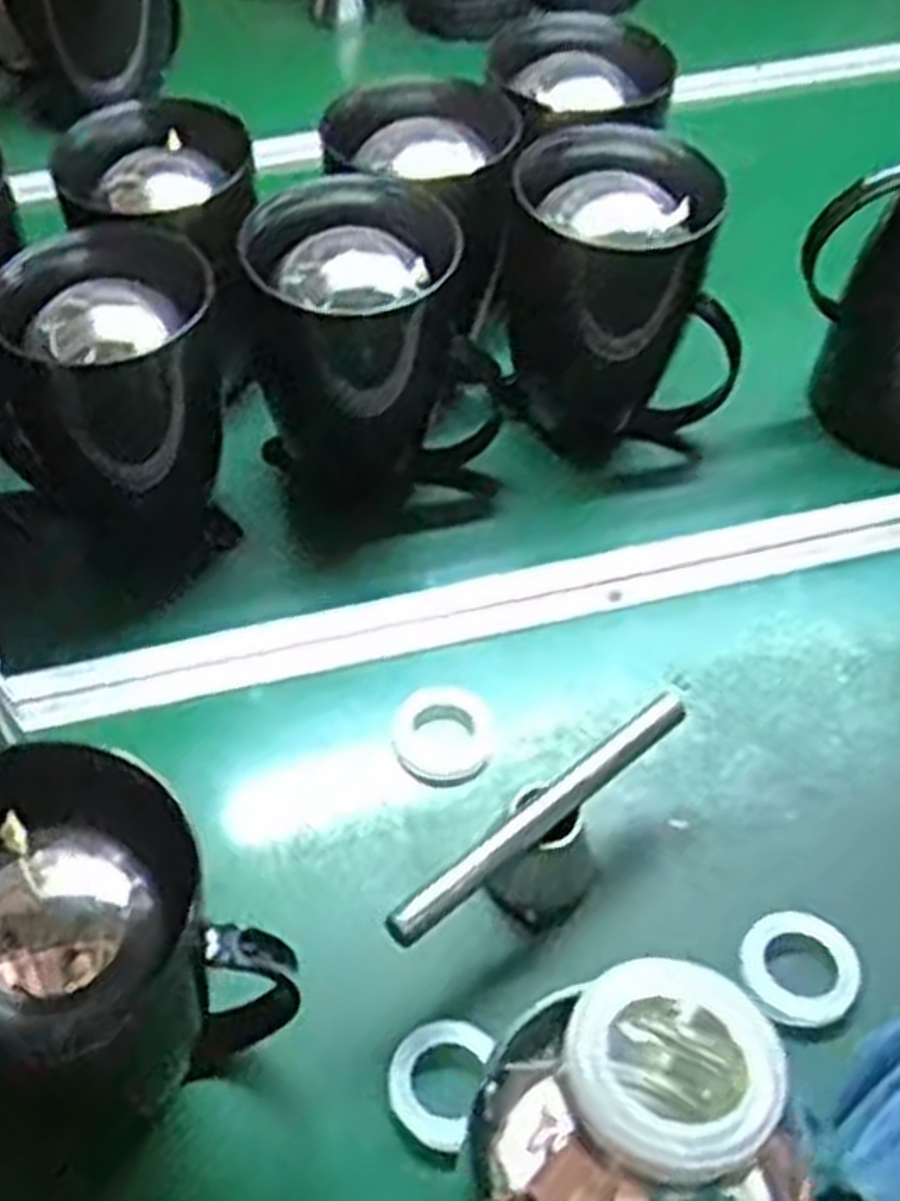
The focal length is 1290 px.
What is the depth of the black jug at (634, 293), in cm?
86.4
